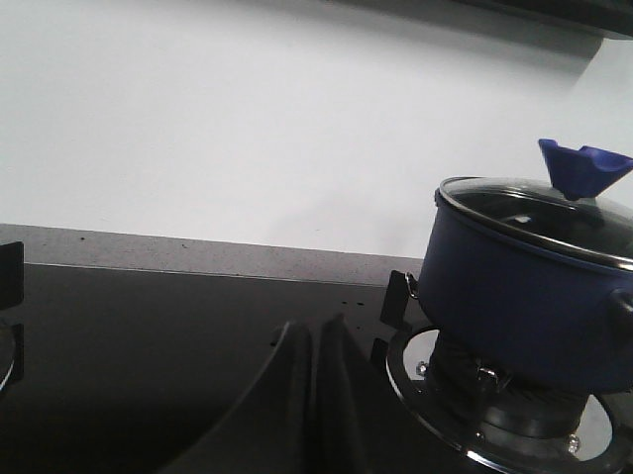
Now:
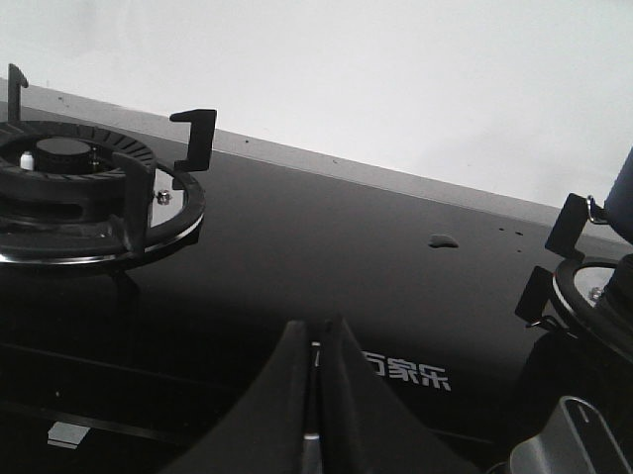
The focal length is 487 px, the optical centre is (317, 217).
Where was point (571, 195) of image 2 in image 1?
[393, 271]
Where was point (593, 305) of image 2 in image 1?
[420, 381]
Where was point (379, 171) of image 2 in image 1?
[231, 249]
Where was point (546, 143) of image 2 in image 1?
[382, 203]
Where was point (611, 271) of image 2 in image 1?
[436, 334]
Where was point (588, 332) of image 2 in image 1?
[413, 417]
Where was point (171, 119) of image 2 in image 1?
out of view
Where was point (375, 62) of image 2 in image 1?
[211, 145]
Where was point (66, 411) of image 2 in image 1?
out of view
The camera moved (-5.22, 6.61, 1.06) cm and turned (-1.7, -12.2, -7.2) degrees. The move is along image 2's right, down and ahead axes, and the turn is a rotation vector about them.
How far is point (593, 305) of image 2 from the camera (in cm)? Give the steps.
Same point in image 1: (420, 381)
Lens distortion: small
Without the rotation = (420, 381) rotated by (1.7, 12.2, 7.2) degrees = (511, 394)
Shift in y = 394 - 305 = 89 px
Pixels from centre = 394 - 217 = 177 px
Depth = (focal length * move down - pixels from centre * move ahead) / shift = (487 * 6.61 - 177 * 1.06) / 89 = (3219.07 - 187.62) / 89 = 3031.45 / 89 = 34.1 cm
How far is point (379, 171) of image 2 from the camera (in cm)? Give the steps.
Same point in image 1: (231, 249)
Lens distortion: small
Without the rotation = (231, 249) rotated by (1.7, 12.2, 7.2) degrees = (333, 230)
Shift in y = 230 - 171 = 59 px
Pixels from centre = 230 - 217 = 13 px
Depth = (focal length * move down - pixels from centre * move ahead) / shift = (487 * 6.61 - 13 * 1.06) / 59 = (3219.07 - 13.78) / 59 = 3205.29 / 59 = 54.3 cm
